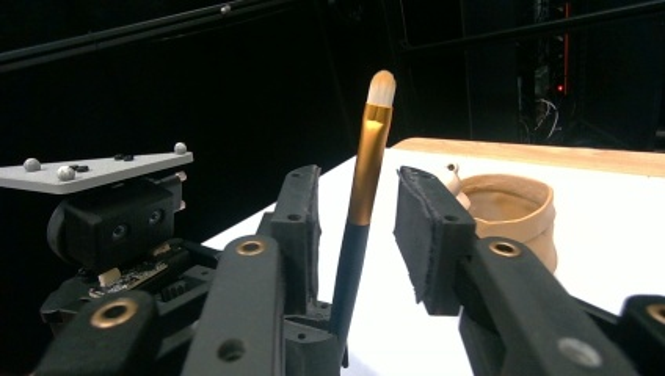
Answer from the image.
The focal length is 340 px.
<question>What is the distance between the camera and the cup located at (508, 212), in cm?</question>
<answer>27.2cm.</answer>
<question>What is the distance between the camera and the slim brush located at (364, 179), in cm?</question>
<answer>9.8cm.</answer>
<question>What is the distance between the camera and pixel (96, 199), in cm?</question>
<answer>14.8cm.</answer>
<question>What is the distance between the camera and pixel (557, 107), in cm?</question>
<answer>162.8cm.</answer>
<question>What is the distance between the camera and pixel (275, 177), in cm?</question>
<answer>124.9cm.</answer>
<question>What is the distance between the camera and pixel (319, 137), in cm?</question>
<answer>135.5cm.</answer>
